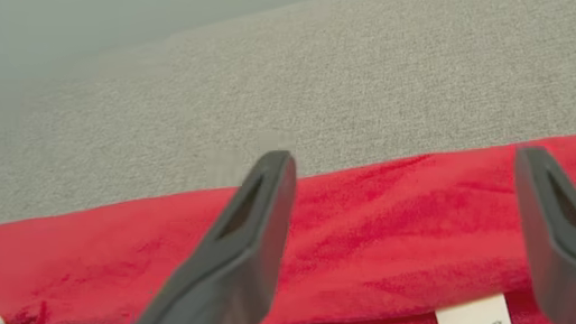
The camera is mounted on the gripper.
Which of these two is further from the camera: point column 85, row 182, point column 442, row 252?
Point column 85, row 182

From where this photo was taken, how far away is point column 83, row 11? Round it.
About 91 cm

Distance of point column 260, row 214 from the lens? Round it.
About 9 cm

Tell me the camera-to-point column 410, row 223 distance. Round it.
About 22 cm

